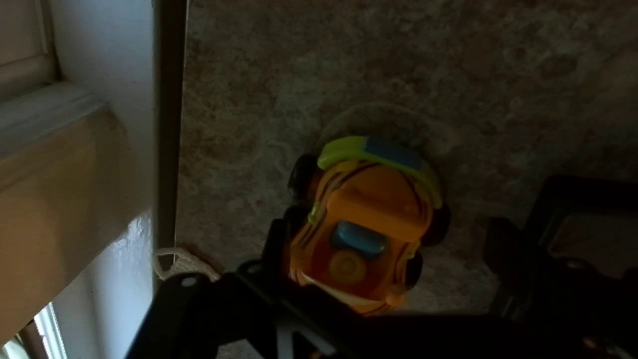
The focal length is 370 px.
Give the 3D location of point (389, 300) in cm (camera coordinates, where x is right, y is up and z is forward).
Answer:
(3.8, -6.6, 20.6)

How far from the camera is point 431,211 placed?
0.192 meters

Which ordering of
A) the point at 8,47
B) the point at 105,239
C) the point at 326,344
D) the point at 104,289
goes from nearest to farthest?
the point at 326,344 < the point at 8,47 < the point at 105,239 < the point at 104,289

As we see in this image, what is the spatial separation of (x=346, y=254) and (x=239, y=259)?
0.404 feet

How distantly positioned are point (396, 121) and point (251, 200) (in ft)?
0.389

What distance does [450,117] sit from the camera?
0.203m

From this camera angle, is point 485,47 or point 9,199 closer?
point 485,47

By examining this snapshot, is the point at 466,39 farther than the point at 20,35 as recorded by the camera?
No

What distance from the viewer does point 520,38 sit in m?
0.177

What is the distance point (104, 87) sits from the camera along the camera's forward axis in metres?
0.298

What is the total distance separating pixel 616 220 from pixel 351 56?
0.175 m

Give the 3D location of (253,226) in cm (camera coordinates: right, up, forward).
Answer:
(-5.2, -3.4, 27.8)

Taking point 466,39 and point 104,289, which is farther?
point 104,289

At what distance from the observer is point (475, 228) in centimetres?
23.7

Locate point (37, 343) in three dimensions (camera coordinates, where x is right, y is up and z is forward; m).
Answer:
(-0.260, -0.148, 0.336)

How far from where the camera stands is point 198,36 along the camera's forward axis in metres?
0.213

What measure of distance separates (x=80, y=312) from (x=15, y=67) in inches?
12.55

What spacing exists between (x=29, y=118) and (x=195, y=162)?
0.377 ft

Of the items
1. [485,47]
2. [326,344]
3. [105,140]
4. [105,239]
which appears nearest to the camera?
[326,344]

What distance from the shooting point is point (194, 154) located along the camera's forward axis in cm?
25.6

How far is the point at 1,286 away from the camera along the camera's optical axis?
25.2 cm

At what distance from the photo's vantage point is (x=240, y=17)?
0.660 ft

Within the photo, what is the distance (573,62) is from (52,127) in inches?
12.76
